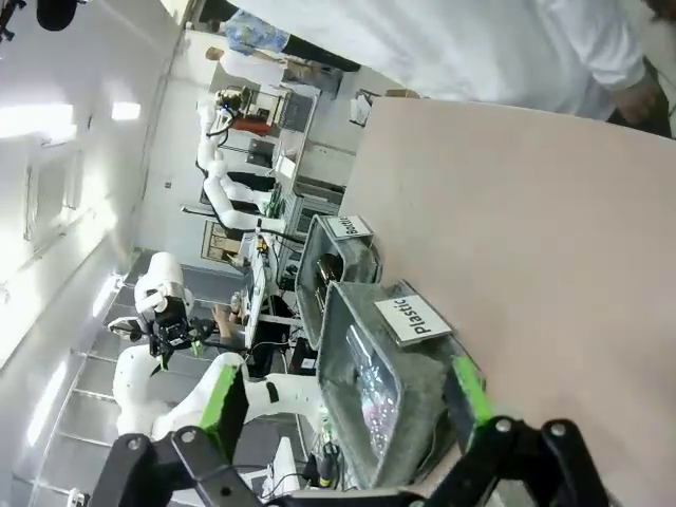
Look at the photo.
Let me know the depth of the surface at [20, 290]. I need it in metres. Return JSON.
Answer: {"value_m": 2.19}
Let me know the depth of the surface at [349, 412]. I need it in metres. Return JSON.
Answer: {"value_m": 0.62}
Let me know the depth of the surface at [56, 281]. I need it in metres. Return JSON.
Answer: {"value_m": 2.87}
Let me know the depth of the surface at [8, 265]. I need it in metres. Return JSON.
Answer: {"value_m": 1.98}
